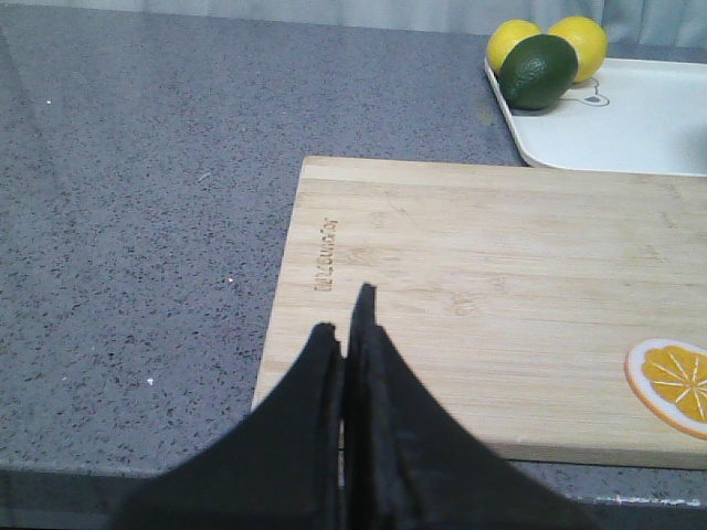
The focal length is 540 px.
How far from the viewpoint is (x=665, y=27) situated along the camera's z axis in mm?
719

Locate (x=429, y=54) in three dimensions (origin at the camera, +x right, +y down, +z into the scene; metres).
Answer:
(0.092, -0.229, 0.669)

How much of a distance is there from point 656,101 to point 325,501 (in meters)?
0.632

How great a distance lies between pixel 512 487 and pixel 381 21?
0.748m

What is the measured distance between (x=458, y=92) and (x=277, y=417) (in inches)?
21.69

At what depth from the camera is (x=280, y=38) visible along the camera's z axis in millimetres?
692

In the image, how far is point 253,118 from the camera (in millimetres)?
512

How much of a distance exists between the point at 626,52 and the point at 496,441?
643mm

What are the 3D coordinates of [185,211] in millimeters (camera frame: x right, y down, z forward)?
(-122, -21, 390)

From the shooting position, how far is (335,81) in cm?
59.0

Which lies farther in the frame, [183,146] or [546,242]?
[183,146]

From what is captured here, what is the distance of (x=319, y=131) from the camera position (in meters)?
0.496

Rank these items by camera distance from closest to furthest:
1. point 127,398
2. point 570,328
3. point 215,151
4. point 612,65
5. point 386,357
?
point 386,357 → point 127,398 → point 570,328 → point 215,151 → point 612,65

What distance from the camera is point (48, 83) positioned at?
55.1cm

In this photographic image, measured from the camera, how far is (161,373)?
27.8 cm

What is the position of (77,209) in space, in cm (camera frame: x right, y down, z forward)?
(-19.5, -2.2, 38.5)

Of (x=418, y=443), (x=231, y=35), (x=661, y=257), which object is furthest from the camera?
(x=231, y=35)

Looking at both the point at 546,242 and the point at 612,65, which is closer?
the point at 546,242

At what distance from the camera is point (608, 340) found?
0.289 m

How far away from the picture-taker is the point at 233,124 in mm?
500

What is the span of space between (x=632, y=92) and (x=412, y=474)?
633mm

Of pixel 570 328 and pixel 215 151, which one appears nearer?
pixel 570 328

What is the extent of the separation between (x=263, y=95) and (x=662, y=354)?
0.424m
